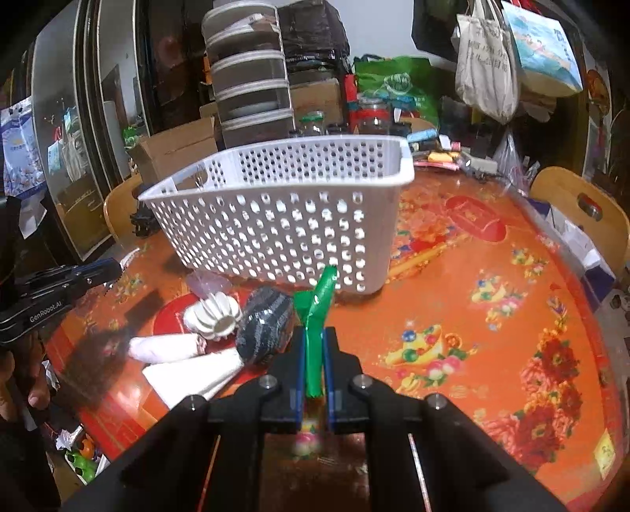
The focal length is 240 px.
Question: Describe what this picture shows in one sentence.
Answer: A dark gripper holds a green strip over an orange floral table with a white perforated basket and a few small items on it, in a cluttered room.

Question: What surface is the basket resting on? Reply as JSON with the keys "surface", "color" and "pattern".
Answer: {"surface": "table", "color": "orange", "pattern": "floral"}

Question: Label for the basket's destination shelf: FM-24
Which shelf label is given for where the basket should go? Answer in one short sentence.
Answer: The basket should go to the shelf labelled FM-24.

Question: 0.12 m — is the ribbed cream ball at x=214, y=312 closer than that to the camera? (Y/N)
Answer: N

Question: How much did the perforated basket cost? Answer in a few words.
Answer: Can't tell from the photo.

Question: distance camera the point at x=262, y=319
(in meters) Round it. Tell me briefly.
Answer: Somewhere near 0.18 m.

